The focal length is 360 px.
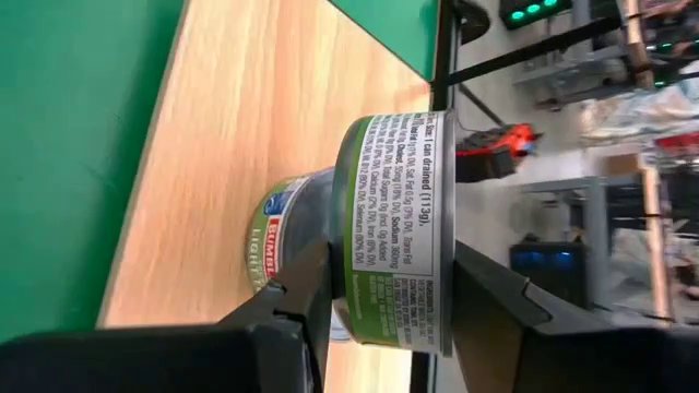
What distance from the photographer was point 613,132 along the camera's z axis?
11.301 feet

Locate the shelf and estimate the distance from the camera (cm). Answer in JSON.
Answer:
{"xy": [239, 142], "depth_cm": 17.7}

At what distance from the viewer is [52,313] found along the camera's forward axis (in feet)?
0.51

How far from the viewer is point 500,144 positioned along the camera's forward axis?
172.5 centimetres

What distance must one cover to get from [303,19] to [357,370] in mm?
217

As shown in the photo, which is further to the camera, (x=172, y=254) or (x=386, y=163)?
(x=172, y=254)

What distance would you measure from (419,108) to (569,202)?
3.06 meters

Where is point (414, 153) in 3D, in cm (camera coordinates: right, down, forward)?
(1.8, -1.2, 9.8)

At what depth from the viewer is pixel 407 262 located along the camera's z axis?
0.302 ft

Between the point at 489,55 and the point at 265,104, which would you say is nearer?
the point at 265,104

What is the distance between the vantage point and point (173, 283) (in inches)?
5.91

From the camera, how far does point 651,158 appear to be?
3253mm

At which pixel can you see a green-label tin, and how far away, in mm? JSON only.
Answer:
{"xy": [394, 229], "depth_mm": 94}

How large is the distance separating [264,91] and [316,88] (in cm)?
3.7

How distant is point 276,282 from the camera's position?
0.08m

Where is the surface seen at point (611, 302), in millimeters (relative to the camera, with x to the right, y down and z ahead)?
(1708, 692, 2287)

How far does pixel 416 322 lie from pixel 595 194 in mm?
2862

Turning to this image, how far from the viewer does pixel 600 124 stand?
349.1 cm

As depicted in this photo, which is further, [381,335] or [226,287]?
[226,287]
